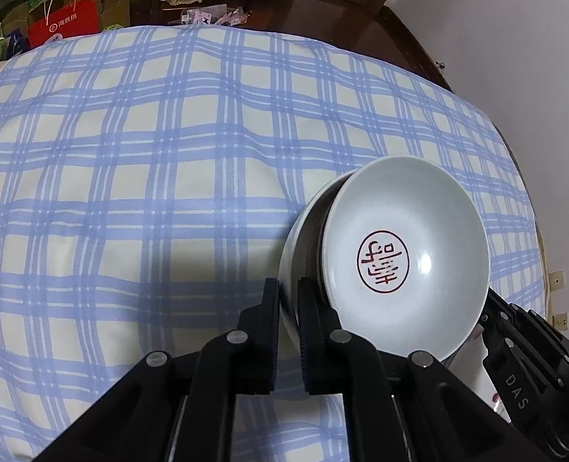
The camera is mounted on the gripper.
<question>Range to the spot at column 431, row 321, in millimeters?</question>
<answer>141</answer>
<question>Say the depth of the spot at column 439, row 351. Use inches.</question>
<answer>4.8</answer>
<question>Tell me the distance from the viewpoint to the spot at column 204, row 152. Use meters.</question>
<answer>0.178</answer>
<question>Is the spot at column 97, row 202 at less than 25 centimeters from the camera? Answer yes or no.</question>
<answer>Yes</answer>
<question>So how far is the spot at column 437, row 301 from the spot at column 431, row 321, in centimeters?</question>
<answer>1.5</answer>
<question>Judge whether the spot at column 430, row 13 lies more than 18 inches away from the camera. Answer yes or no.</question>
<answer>Yes</answer>
